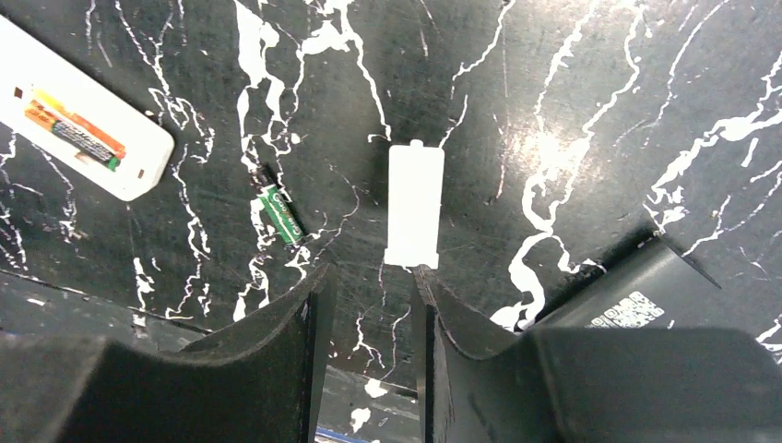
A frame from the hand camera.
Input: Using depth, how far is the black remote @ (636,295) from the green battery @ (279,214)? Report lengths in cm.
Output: 17.0 cm.
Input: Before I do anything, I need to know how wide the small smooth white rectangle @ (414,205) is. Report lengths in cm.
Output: 2.5 cm.
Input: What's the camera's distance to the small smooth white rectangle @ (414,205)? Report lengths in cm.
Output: 18.9 cm.
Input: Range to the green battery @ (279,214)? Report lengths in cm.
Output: 19.5 cm.
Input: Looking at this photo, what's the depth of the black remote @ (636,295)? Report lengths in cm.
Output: 17.9 cm.
